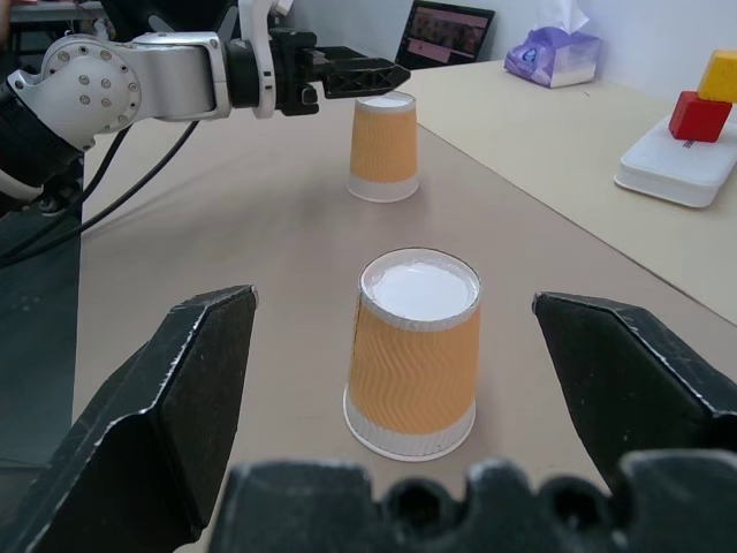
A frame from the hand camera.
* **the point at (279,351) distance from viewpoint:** 273 mm
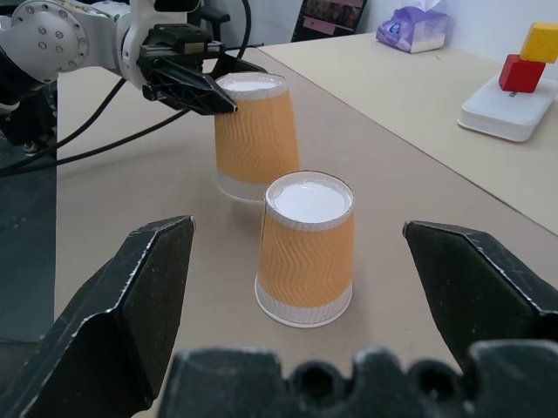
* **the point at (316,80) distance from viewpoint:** 594 mm
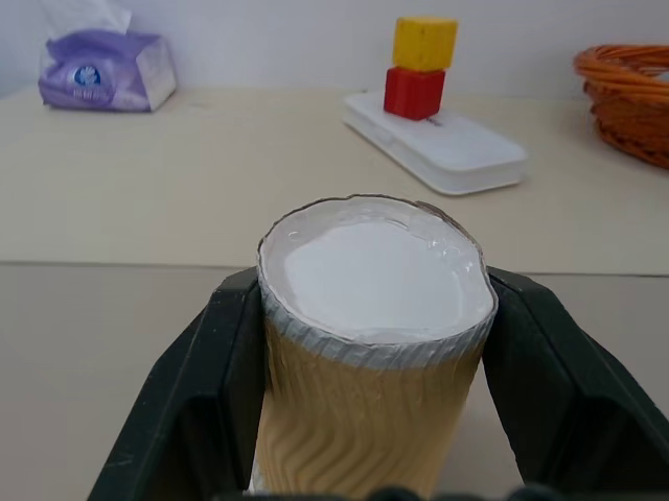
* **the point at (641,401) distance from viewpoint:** 61 mm
